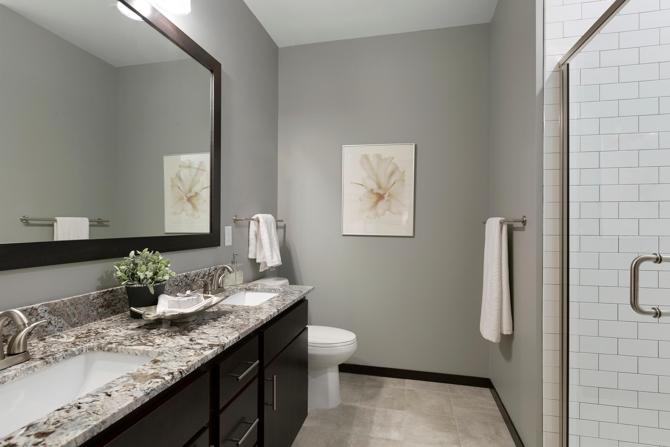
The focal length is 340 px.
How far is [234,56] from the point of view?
2.05 m

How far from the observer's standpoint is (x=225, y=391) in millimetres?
1043

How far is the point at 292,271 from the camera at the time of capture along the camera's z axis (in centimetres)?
276

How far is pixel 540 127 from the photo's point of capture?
1551 millimetres

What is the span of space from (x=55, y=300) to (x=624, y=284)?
6.27 ft

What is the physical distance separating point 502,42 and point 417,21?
2.09 ft

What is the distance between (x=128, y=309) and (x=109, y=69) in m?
0.89

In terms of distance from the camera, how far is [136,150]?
1353mm

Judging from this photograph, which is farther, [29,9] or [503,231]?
[503,231]

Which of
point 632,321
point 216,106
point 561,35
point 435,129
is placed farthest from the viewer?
point 435,129

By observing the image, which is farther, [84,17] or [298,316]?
[298,316]

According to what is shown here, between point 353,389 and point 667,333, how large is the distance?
182 cm

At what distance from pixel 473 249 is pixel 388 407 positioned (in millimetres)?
1224

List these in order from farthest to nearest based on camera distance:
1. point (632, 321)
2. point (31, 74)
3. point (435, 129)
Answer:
point (435, 129)
point (632, 321)
point (31, 74)

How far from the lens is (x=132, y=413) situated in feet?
2.30

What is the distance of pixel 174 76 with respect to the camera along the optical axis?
5.13ft

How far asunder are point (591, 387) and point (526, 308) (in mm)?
405

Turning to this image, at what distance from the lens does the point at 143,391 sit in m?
0.69

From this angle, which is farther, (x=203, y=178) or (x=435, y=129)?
(x=435, y=129)

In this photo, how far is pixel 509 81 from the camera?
1.95 meters

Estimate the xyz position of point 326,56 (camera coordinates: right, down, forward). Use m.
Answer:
(-0.07, -1.33, 2.68)

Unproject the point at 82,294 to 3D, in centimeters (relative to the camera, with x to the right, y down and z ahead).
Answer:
(-84, 24, 112)

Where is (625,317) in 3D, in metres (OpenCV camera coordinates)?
(1.06, 0.34, 1.23)
